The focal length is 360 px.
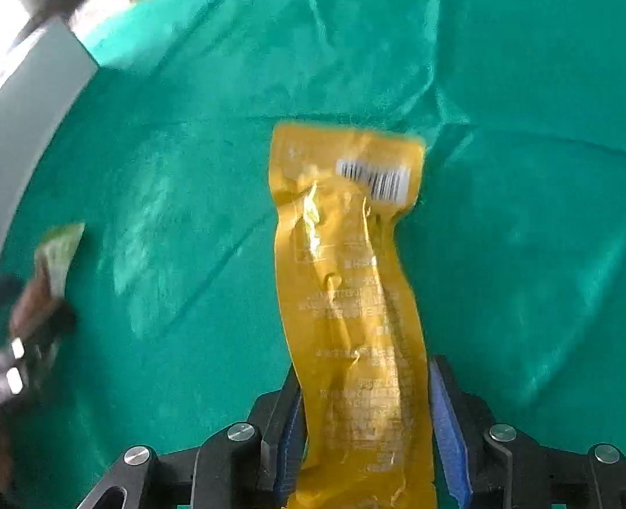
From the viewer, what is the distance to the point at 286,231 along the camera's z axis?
0.123 meters

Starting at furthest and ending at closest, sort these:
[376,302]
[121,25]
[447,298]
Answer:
[121,25] > [447,298] > [376,302]

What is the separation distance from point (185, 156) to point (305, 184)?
118 mm

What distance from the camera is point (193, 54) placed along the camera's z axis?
27.6 cm

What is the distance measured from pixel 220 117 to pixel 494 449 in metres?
0.229

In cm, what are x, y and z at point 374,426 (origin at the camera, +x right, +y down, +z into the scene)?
(1.6, 4.9, 9.3)

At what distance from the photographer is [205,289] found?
169mm

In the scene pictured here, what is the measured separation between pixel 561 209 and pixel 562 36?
0.522 ft

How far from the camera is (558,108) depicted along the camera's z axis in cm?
15.2

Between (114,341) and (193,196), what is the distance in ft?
0.308

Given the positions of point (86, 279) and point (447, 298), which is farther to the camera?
point (86, 279)

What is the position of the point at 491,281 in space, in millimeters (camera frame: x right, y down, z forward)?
(71, 10, 130)

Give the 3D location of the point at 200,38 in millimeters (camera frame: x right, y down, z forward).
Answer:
(-115, -206, 288)

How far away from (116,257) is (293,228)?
0.460ft

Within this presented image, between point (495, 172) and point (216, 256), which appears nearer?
point (495, 172)

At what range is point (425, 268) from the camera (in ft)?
0.459

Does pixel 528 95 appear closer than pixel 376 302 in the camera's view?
No

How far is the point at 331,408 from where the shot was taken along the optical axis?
9.7 cm

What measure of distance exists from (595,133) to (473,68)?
3.23 inches

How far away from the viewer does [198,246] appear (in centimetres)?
18.1

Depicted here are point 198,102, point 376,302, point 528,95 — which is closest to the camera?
point 376,302

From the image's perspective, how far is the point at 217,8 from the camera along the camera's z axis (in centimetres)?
31.3

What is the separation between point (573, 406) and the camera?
0.329 feet
